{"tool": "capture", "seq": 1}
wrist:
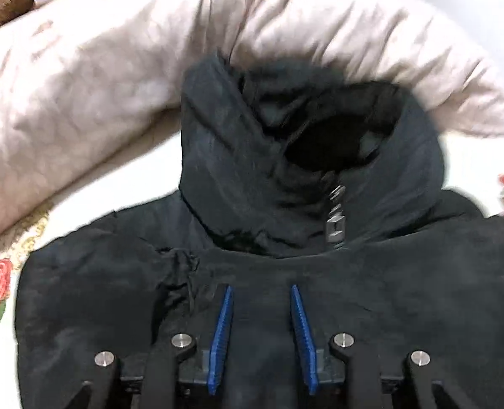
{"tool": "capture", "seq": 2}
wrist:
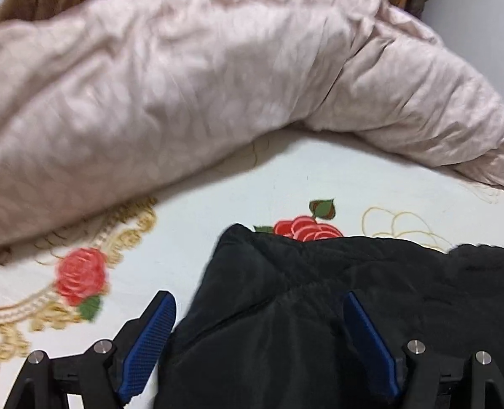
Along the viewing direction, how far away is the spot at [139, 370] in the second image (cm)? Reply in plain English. 6.8 centimeters.
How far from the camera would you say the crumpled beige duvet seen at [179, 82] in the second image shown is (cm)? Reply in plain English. 21.9 centimeters or so.
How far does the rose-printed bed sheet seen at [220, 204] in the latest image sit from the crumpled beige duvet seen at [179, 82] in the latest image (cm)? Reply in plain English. It comes to 14.0 centimeters.
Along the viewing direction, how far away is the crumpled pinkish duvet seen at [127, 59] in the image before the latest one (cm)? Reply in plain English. About 22.7 centimeters.
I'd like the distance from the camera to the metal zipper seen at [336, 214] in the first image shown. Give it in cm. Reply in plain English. That's 19.0 centimeters.
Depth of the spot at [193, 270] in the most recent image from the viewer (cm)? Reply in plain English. 22.6 centimeters.
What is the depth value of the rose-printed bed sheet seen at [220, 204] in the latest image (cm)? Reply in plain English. About 29.1 centimeters.
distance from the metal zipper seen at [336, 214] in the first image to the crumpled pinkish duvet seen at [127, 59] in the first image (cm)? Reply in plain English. Roughly 26.1 centimeters in a straight line.
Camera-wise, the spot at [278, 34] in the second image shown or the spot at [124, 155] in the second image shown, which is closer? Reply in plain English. I'd say the spot at [124, 155] in the second image shown.
